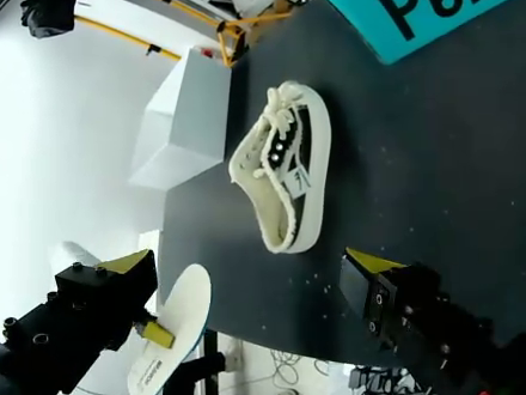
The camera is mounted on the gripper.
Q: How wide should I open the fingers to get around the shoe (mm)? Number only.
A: 138
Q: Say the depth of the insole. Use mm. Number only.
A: 263
